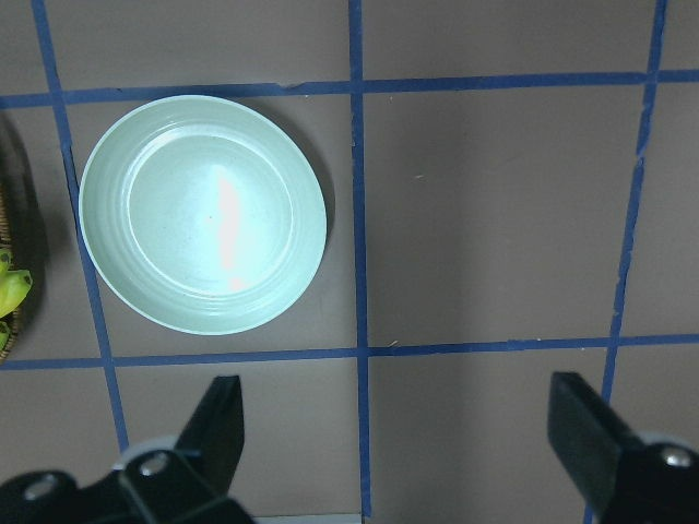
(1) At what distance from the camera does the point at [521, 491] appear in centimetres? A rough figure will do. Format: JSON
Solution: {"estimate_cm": 54}
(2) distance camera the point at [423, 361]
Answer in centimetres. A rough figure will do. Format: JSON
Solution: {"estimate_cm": 49}
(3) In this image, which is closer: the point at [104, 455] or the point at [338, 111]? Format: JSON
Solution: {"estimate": "point at [338, 111]"}
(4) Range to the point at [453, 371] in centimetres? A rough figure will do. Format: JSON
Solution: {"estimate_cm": 49}
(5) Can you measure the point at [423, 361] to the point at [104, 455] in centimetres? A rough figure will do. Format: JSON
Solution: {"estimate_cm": 33}
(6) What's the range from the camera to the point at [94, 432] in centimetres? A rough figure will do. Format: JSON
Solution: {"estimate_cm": 50}
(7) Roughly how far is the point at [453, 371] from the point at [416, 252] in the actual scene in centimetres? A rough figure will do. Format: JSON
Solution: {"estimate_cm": 13}
